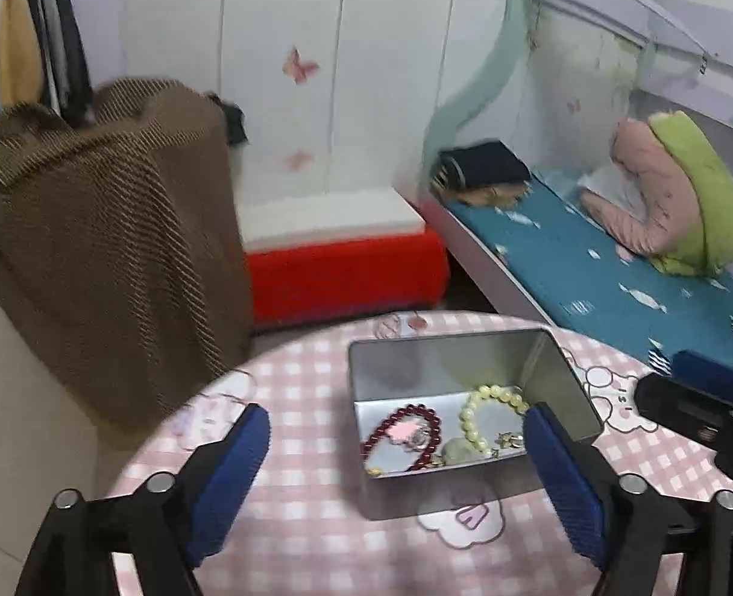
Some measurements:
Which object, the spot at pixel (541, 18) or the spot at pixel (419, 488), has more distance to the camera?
Farther: the spot at pixel (541, 18)
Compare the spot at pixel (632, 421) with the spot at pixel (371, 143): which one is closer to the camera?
The spot at pixel (632, 421) is closer.
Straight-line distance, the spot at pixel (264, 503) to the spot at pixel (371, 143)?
Roughly 134.7 cm in a straight line.
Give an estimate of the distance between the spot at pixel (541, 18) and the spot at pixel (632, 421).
161.4 cm
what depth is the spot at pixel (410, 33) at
Somewhere near 109.8 cm.
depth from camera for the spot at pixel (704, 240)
Close to 90.6 cm.
